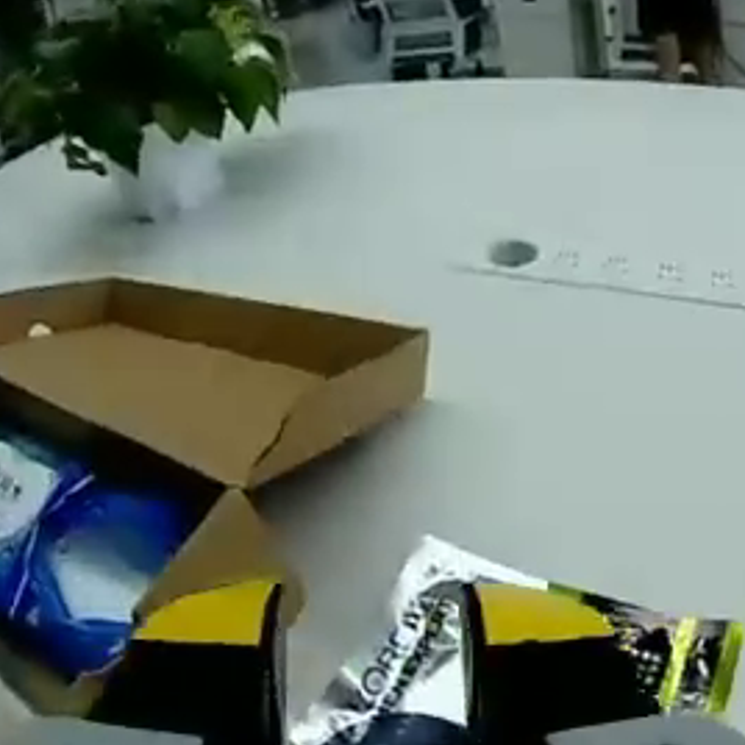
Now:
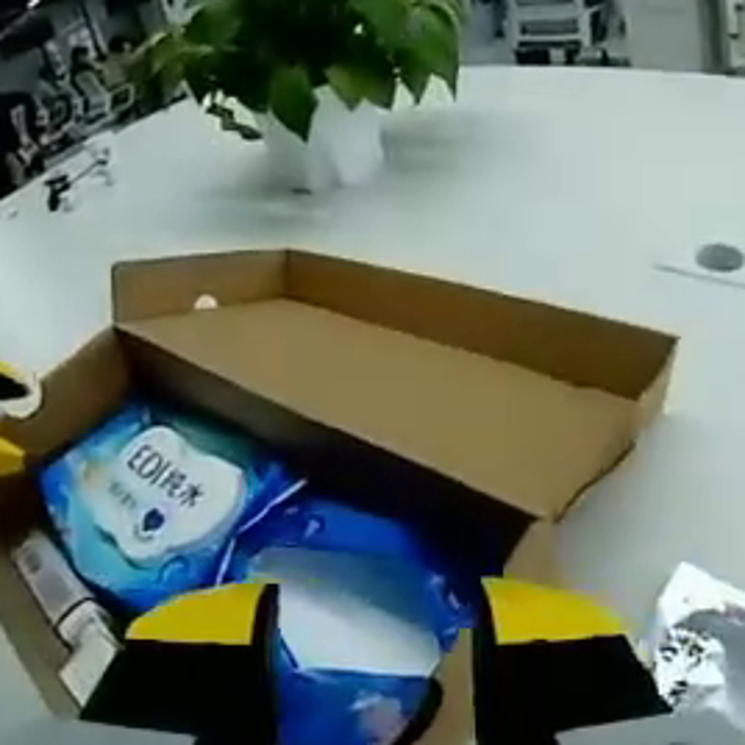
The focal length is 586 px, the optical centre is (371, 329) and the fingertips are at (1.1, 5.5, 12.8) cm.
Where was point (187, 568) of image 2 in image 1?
[12, 555]
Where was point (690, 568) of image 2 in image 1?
[435, 540]
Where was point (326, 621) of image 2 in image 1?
[101, 582]
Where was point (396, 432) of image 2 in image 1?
[151, 427]
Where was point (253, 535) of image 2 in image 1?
[54, 520]
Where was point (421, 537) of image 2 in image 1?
[174, 513]
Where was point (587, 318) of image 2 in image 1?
[346, 319]
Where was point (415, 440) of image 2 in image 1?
[170, 434]
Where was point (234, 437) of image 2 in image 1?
[51, 445]
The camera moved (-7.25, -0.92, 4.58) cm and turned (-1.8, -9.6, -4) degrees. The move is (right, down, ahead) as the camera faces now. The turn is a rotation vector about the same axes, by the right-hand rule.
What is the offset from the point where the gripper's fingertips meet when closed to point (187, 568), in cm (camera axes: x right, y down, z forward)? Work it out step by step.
Same point in image 1: (12, 555)
Lens distortion: too large to triangulate
Depth ≈ 24.7 cm
Right of the camera ≈ -8.5 cm
Down from the camera ≈ 11.1 cm
Offset = (right, down, depth) - fingertips = (-8.5, 11.1, 24.7) - (1.1, 5.5, 12.8) = (-9.6, 5.6, 11.9) cm
Between the fingers? no
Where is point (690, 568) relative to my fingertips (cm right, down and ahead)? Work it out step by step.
Same point in image 1: (435, 540)
Lens distortion: too large to triangulate
Depth ≈ 22.1 cm
Right of the camera ≈ 14.5 cm
Down from the camera ≈ 10.8 cm
Offset = (right, down, depth) - fingertips = (14.5, 10.8, 22.1) - (1.1, 5.5, 12.8) = (13.4, 5.3, 9.3) cm
Between the fingers? no
